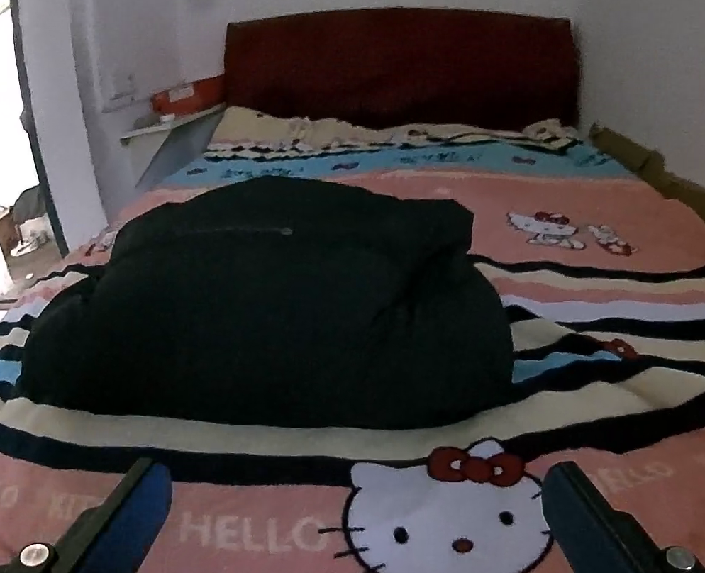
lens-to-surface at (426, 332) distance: 1.2 feet
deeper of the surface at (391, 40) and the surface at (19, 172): the surface at (19, 172)
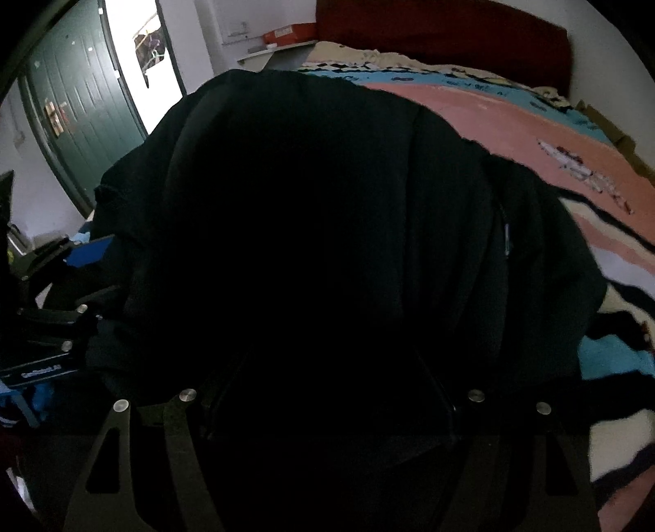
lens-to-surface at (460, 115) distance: 1.4 feet
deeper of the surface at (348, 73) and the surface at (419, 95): the surface at (348, 73)
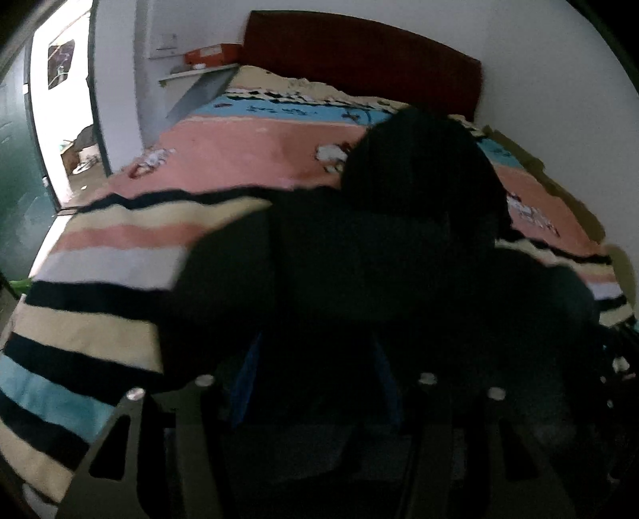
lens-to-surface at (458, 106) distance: 3.7 feet
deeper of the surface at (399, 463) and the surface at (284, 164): the surface at (284, 164)
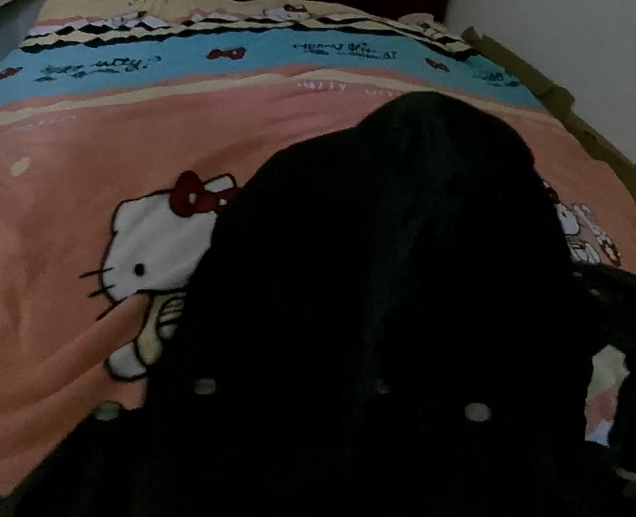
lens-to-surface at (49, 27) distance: 1.6 feet
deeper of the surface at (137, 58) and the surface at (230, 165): the surface at (137, 58)
